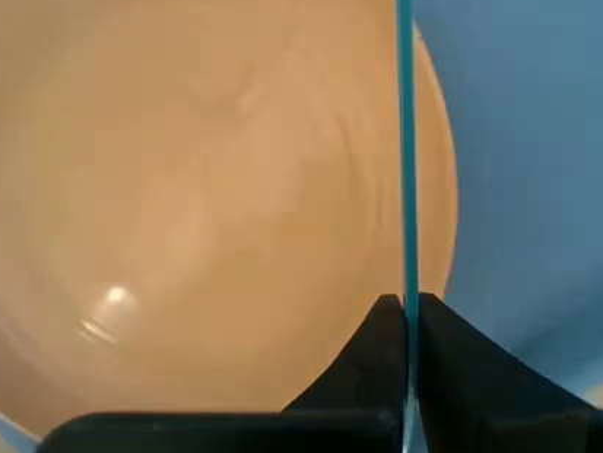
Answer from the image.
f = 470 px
1. Estimate the camera's range to the point at (387,100).
[a] 284 mm
[b] 177 mm
[b]
2. Quick sanity check: the point at (573,237) more than 250 mm out from the camera?
[a] No
[b] Yes
[a]
3. I'd like the distance from the camera to the point at (327,180).
[a] 114 mm
[b] 194 mm
[b]
4. Can you tell how far the point at (519,51) is from the camera?
[a] 174 mm
[b] 741 mm
[c] 359 mm
[a]
5. What's the depth of the point at (298,221) in this frame?
[a] 200 mm
[b] 350 mm
[a]
6. How far do you reckon the point at (256,171) is from the point at (519,51)?
[a] 115 mm
[b] 196 mm
[a]
7. At what distance from the camera does the point at (276,65) appear?
[a] 94 mm
[b] 189 mm
[b]
